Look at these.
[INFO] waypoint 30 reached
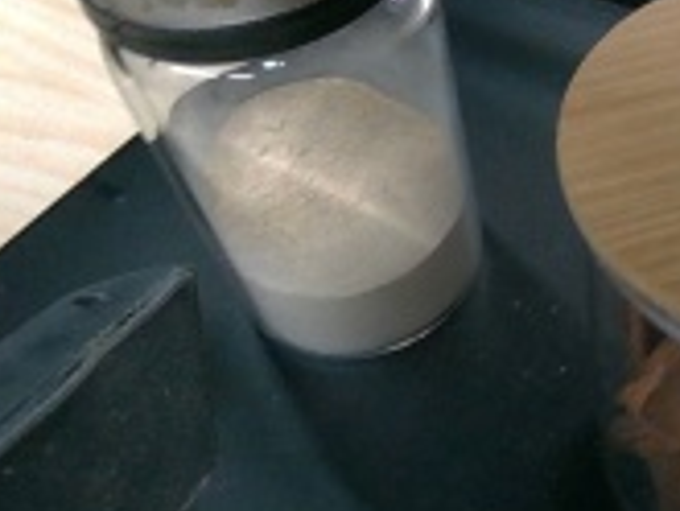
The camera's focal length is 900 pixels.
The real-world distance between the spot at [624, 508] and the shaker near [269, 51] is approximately 105 millimeters.
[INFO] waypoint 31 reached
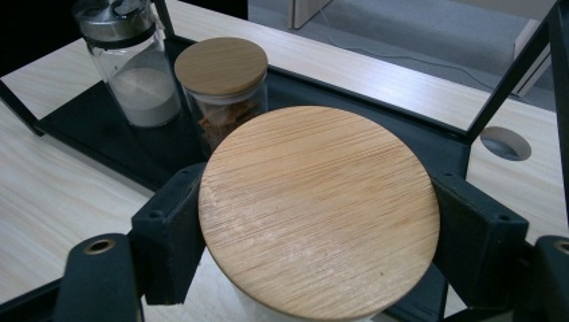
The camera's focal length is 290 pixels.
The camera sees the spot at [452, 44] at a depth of 1715 millimeters.
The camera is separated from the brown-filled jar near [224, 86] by 195 millimeters.
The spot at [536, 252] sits 61 millimeters from the camera.
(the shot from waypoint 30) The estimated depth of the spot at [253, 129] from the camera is 151 millimeters.
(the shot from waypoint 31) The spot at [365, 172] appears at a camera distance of 89 millimeters.
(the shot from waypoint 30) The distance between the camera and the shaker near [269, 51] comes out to 139 millimeters.
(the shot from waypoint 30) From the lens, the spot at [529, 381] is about 192 millimeters away.
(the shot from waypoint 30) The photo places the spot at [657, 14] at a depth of 125 millimeters.
